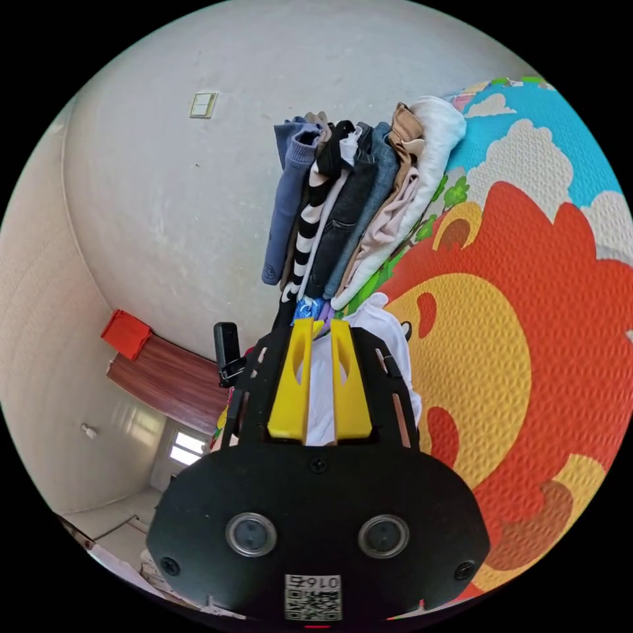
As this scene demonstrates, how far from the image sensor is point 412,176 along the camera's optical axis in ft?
0.917

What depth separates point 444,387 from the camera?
0.167 m

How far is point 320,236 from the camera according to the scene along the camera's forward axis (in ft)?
1.457

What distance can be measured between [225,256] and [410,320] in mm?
1342

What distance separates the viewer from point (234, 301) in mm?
1556

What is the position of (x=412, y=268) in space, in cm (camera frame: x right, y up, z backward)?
(18.2, 10.7, -32.2)

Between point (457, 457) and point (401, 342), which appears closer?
point (457, 457)

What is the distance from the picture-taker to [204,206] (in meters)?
0.904

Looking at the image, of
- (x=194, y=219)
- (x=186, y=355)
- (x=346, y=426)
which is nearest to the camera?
(x=346, y=426)

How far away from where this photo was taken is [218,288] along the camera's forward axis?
146.5 centimetres

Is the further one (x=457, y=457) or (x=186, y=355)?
(x=186, y=355)

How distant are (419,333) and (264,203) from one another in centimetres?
104.6

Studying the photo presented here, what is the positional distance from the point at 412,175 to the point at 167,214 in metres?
1.528

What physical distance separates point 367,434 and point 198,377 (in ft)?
9.803

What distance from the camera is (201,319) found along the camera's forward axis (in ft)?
6.086

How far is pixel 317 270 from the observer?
0.547 meters

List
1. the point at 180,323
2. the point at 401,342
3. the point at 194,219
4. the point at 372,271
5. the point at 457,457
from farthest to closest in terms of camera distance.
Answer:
the point at 180,323
the point at 194,219
the point at 372,271
the point at 401,342
the point at 457,457

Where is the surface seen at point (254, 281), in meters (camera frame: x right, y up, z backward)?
(-0.498, 0.321, -1.362)

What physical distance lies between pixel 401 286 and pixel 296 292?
409 mm

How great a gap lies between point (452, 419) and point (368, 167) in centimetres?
42.3

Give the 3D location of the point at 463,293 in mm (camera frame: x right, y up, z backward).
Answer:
(174, 36, -181)

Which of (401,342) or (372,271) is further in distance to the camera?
(372,271)

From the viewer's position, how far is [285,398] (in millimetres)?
70
